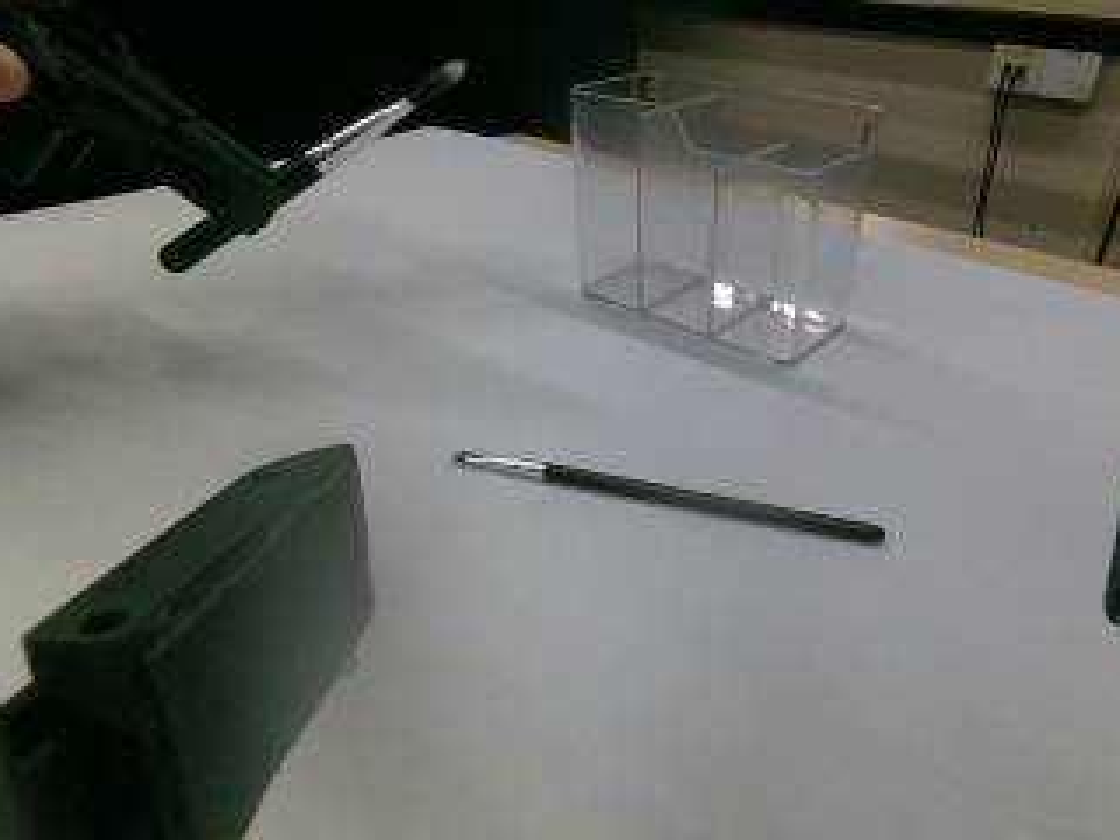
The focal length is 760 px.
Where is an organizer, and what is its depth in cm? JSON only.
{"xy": [722, 166], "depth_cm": 30.5}
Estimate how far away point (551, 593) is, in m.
0.221
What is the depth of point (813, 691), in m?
0.194
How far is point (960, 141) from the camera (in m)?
1.427
